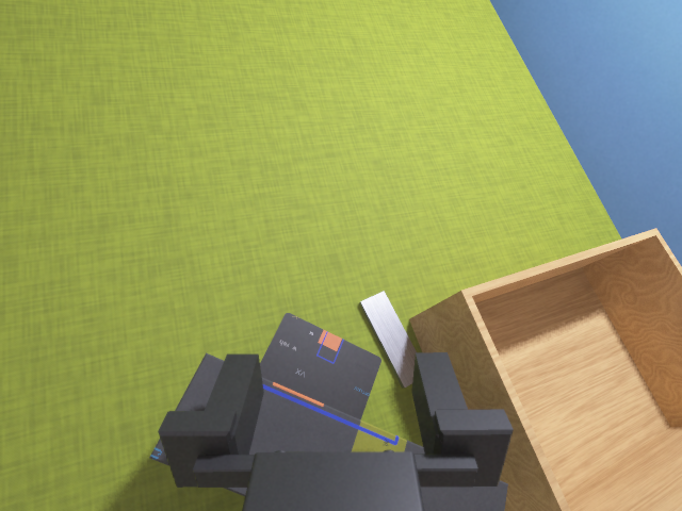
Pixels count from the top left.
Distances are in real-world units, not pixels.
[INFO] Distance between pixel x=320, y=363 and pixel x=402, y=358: 6.7 centimetres
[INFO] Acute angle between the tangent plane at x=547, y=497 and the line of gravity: 0°
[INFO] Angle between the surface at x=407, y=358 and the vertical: 90°
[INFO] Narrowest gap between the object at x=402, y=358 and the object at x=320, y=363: 0.5 centimetres
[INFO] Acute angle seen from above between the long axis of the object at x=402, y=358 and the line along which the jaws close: 63°
